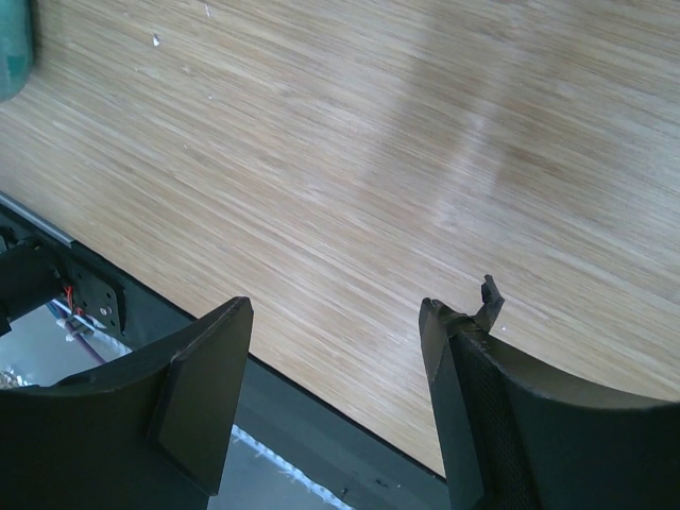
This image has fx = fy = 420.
| distance from camera to point x=602, y=290 | 18.6 centimeters |
| point x=642, y=344 vs point x=75, y=177 nearer camera | Point x=642, y=344 |
| camera proximity point x=349, y=217 vs point x=203, y=490 | Point x=203, y=490 |
| estimated depth of point x=285, y=379 | 33.9 centimeters |
| camera-to-point x=332, y=381 distance | 31.1 centimeters |
| range point x=349, y=217 to point x=285, y=379 | 17.1 centimeters |
